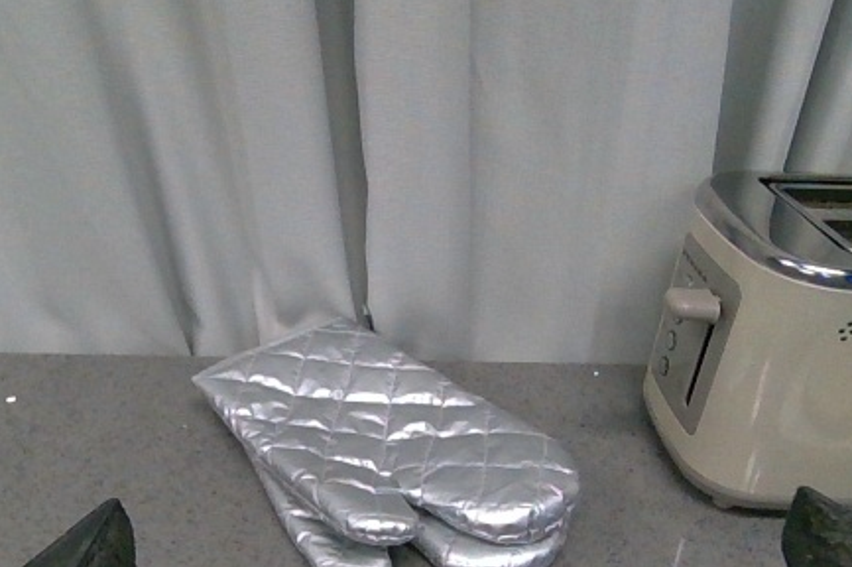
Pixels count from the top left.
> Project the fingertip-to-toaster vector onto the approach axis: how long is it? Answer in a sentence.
Only counting the approach direction, the toaster is forward of the fingertip plane by 12.3 inches.
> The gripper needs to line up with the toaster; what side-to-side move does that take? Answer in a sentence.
The left/right gap between the gripper fingers and the toaster measures 9.9 inches to the right.
